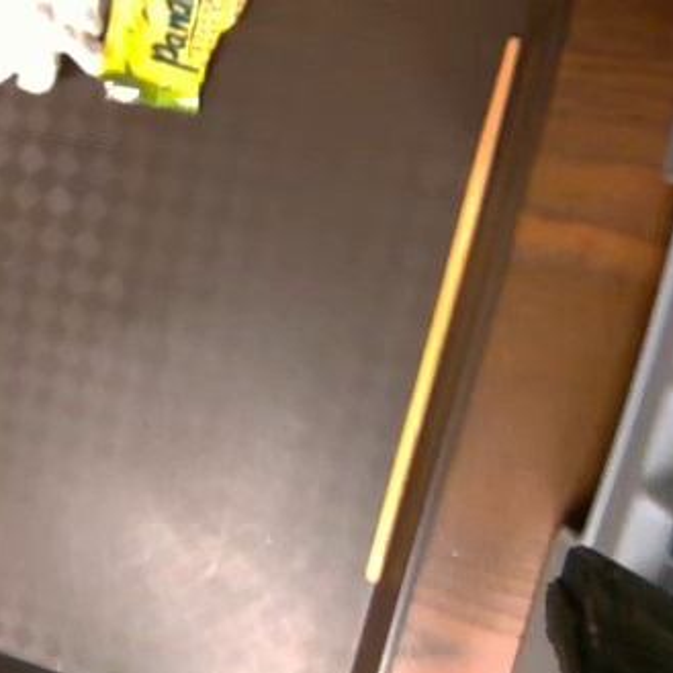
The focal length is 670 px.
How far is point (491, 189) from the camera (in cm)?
28.1
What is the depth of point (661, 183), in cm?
26.9
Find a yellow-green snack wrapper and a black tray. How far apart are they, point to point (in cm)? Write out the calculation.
Yellow-green snack wrapper: pixel (146, 58), depth ≈ 29.0 cm
Black tray: pixel (152, 279), depth ≈ 31.6 cm
Offset in the image plane ≈ 9.4 cm
Depth offset = 31.6 − 29.0 = 2.6 cm
Straight-line distance = √(offset in the image plane² + depth offset²) = √(9.4² + 2.6²) = 9.8 cm
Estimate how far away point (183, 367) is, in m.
0.319
